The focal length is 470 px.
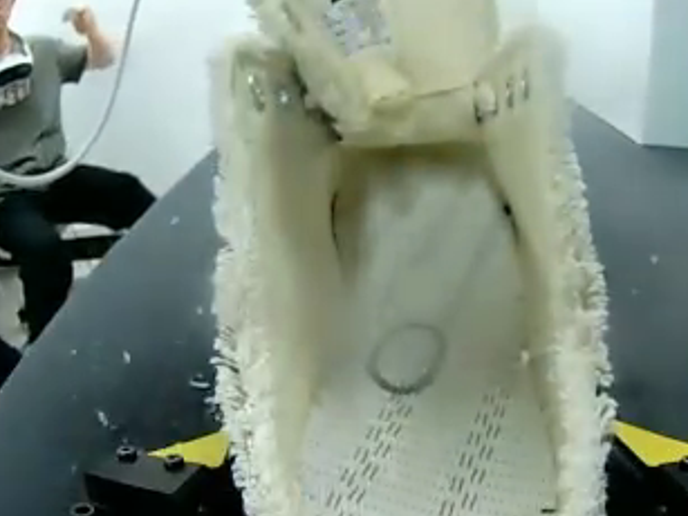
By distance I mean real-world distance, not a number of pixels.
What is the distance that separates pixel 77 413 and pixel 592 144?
0.388 m

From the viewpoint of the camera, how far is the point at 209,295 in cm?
20.1

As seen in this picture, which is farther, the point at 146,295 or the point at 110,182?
the point at 110,182

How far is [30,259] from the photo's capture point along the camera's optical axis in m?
1.083

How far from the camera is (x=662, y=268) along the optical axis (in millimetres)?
181

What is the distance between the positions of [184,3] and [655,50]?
1.593 metres

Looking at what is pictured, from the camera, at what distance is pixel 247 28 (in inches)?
58.32

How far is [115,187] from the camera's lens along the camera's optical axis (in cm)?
125.4

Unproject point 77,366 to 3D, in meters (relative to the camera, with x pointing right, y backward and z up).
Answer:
(-0.110, -0.167, -0.042)

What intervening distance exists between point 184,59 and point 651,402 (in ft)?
5.768

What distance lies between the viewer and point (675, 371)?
128 mm

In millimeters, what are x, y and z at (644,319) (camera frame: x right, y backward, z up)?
(113, -153, -24)

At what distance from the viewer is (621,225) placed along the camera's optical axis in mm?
219

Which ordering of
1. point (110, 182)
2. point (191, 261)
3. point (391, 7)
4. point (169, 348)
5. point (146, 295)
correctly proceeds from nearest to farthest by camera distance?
point (391, 7) < point (169, 348) < point (146, 295) < point (191, 261) < point (110, 182)

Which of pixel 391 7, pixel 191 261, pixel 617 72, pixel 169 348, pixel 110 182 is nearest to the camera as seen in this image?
pixel 391 7

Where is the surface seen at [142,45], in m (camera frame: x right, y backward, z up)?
(-0.781, -1.525, 0.766)

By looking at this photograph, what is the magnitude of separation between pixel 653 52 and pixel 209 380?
38.8cm

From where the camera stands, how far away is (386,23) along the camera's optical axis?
148mm

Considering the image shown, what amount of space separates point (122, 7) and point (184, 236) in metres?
1.663

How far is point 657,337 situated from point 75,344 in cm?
23.4

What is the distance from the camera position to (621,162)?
303mm

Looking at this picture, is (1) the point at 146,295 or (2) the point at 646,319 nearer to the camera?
(2) the point at 646,319

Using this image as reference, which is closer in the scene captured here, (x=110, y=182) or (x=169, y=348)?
(x=169, y=348)
